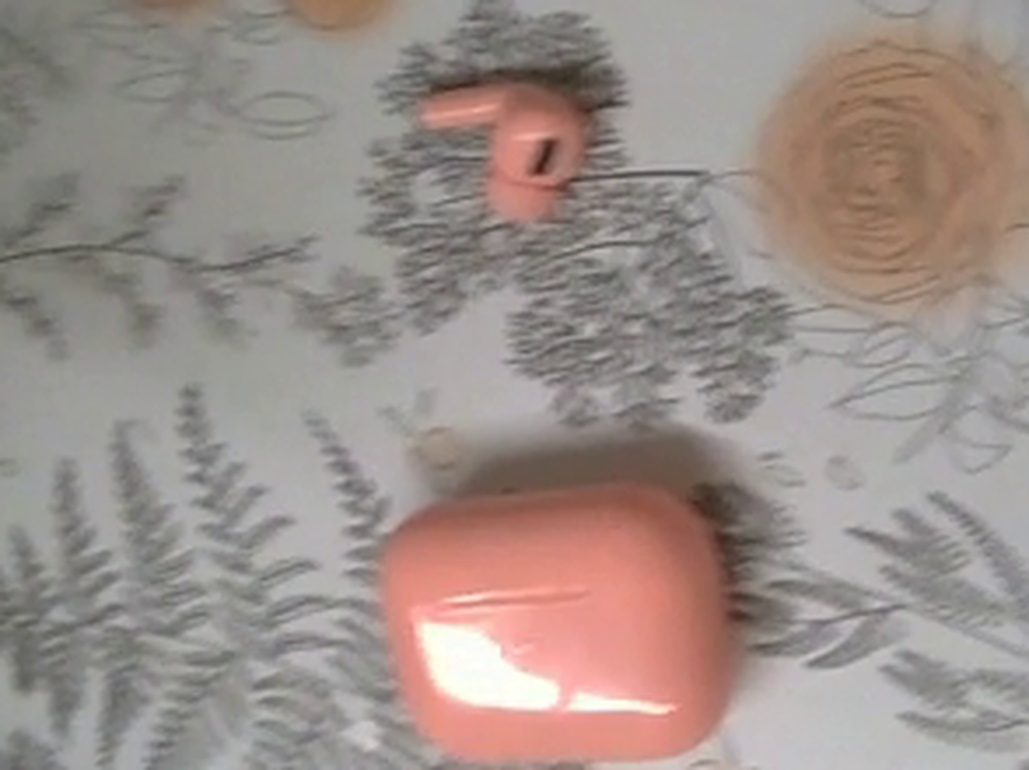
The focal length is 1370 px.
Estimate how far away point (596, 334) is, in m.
0.230
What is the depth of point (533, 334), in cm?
23.5
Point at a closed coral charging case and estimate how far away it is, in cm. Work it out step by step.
Position in the image: (558, 621)
Opposite edges: (383, 623), (733, 623)
Apparent span = 733 − 383 = 350 px
Physical span ≈ 5.8 cm
Distance from the camera = focal length × physical span ÷ apparent span = 1370 × 5.8 ÷ 350 = 22.7 cm
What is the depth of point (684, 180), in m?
0.221
